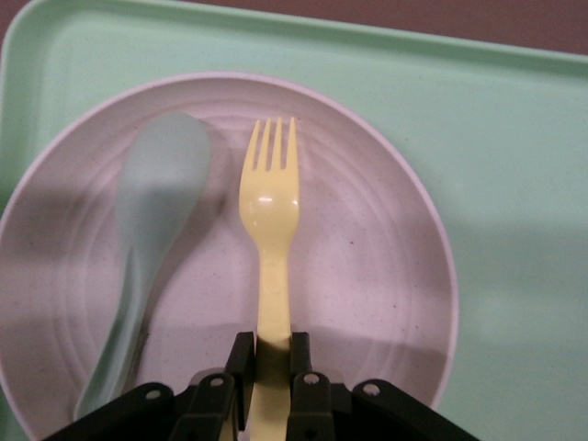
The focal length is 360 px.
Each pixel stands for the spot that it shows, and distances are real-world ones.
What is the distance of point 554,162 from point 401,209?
0.083 m

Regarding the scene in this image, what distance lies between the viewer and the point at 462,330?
0.569 feet

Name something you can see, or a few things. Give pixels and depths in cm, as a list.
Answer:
- spoon (156, 211): 14.6 cm
- tray (514, 183): 17.0 cm
- plate (367, 277): 17.0 cm
- fork (269, 202): 15.2 cm

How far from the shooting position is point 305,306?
0.558ft

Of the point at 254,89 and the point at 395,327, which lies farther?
the point at 395,327

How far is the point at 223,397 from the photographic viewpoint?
0.108 meters

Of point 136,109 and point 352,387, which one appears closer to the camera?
point 136,109

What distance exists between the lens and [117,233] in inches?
5.94

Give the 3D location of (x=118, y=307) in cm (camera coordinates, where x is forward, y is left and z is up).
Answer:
(16.3, 8.2, -4.0)

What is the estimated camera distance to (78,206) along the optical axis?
0.526ft

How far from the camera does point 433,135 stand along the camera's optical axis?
0.559 feet

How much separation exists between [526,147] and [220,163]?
147 millimetres

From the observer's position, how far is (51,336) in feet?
0.527

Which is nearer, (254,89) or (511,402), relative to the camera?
(254,89)

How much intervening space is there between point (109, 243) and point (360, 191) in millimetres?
121

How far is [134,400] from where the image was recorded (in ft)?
0.348

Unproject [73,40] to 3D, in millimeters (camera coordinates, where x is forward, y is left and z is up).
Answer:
(173, 110, 89)
